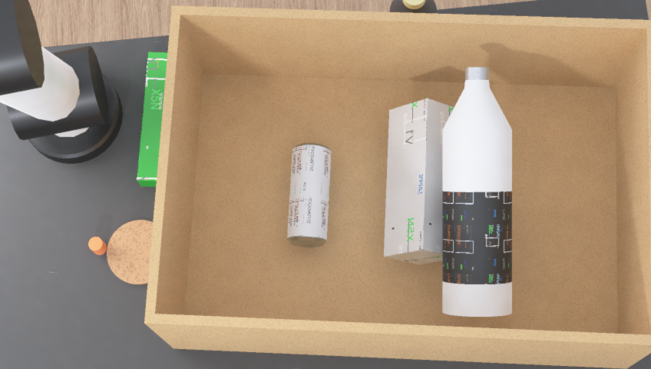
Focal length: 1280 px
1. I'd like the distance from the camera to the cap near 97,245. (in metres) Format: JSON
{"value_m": 1.7}
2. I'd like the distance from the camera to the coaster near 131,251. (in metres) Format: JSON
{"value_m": 1.7}
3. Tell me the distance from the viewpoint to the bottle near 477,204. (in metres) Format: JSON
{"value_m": 1.6}
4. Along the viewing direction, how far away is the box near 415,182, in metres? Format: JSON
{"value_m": 1.7}
